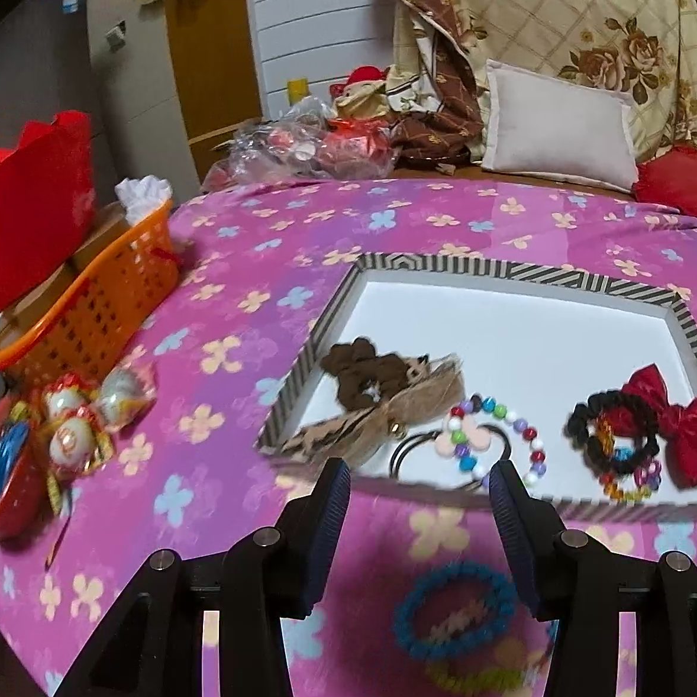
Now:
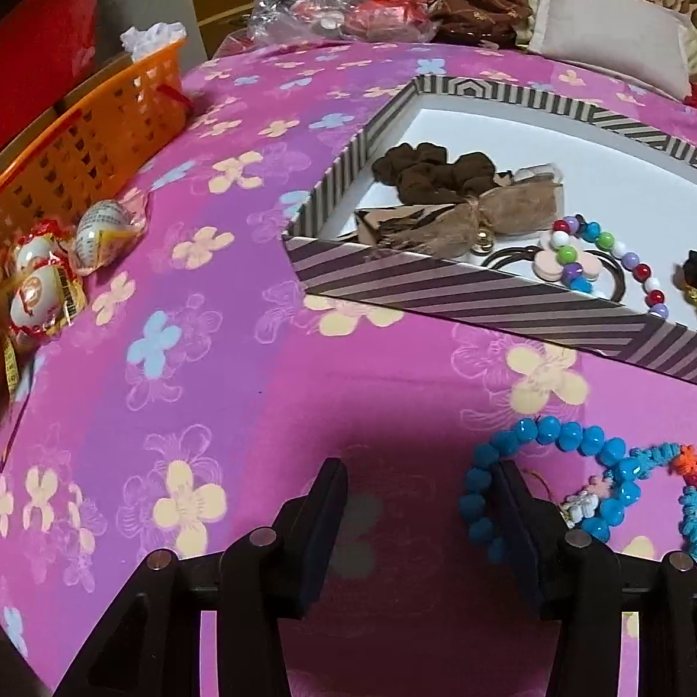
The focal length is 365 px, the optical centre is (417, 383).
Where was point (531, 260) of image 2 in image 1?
[433, 441]
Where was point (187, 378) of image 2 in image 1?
[200, 529]
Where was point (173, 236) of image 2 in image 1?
[177, 409]
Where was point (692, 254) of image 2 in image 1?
[578, 407]
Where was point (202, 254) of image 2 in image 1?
[202, 430]
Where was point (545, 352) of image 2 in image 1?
[438, 513]
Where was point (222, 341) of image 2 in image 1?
[222, 505]
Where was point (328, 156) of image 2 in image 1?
[290, 343]
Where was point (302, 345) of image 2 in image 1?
[275, 513]
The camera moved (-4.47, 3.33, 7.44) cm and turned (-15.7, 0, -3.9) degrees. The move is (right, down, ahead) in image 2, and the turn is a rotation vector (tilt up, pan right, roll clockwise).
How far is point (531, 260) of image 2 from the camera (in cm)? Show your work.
Same point in image 1: (433, 441)
Lens distortion: too large to triangulate
Estimated depth: about 16.7 cm
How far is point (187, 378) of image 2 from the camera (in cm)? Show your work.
Same point in image 1: (200, 529)
Lens distortion: too large to triangulate
Estimated depth: about 14.4 cm
